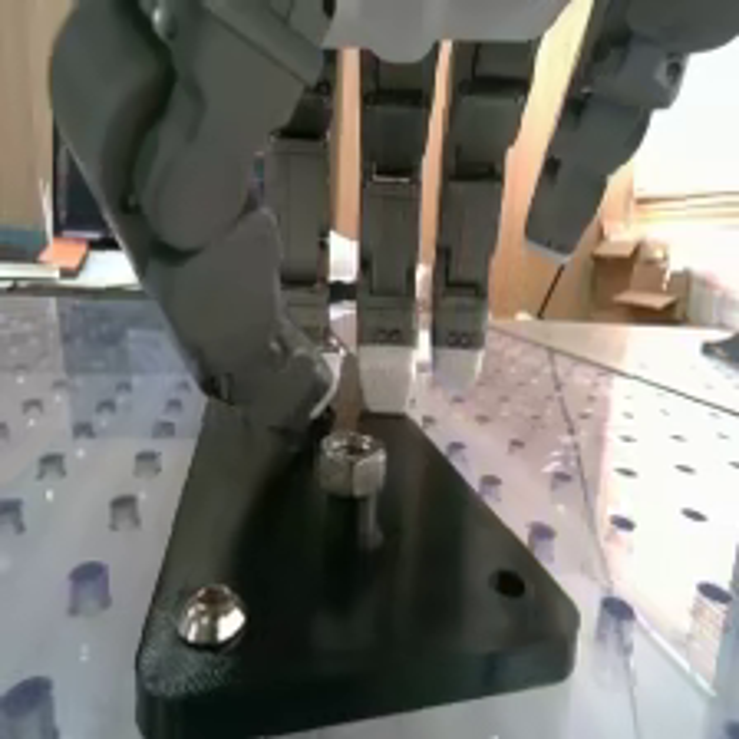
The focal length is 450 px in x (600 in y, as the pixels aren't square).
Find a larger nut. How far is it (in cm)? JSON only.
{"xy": [351, 466], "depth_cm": 8.2}
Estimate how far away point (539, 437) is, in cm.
17.5
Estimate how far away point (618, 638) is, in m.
0.08
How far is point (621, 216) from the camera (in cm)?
329.4
